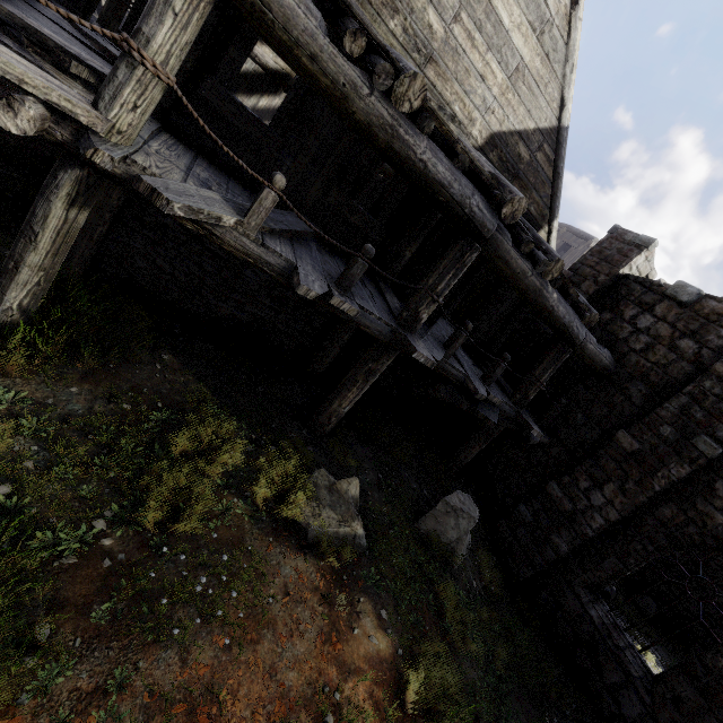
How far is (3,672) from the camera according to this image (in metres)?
2.47

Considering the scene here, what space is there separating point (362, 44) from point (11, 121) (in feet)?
11.4

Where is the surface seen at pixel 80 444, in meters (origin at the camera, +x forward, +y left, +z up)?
(4.00, 3.10, -0.92)

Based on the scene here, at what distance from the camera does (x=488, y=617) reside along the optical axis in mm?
6266

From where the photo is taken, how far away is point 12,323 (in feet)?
14.1

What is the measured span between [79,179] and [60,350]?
2.21 metres

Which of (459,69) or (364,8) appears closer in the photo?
(364,8)

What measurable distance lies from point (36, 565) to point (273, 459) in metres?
2.71

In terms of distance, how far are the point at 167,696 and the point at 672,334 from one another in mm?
11242

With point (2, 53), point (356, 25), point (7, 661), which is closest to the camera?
point (7, 661)

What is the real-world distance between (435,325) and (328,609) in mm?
5611

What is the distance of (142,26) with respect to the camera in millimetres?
3375

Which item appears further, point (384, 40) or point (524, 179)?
point (524, 179)

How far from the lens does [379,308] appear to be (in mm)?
6090

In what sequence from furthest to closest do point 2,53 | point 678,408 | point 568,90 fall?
point 678,408, point 568,90, point 2,53

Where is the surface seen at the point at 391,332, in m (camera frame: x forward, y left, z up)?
(5.91, -0.49, 0.47)

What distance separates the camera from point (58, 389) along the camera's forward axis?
4.38 m

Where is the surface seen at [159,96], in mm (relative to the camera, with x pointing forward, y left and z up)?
(3754, 2094, 2751)

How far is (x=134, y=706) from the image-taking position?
2.68 meters

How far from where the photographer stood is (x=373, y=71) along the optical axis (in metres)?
4.11

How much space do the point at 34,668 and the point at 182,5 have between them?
5510mm

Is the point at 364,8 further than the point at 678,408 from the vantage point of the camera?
No

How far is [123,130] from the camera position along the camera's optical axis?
367 cm
